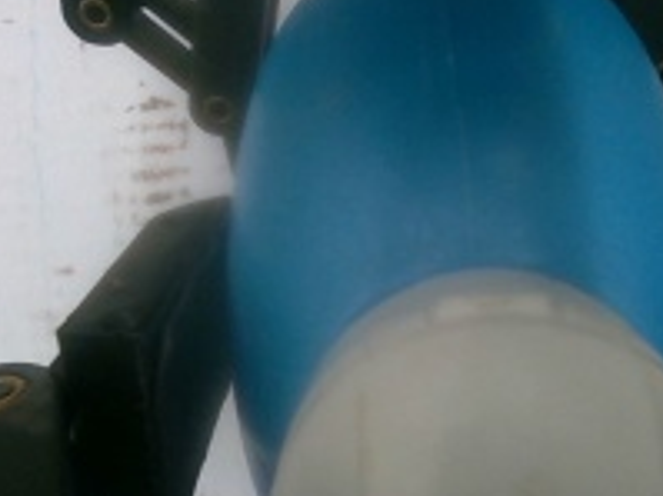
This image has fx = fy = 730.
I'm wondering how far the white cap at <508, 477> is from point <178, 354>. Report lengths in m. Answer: 0.039
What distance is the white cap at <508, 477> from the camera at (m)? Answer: 0.058
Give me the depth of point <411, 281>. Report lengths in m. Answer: 0.071
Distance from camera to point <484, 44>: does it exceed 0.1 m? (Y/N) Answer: N.
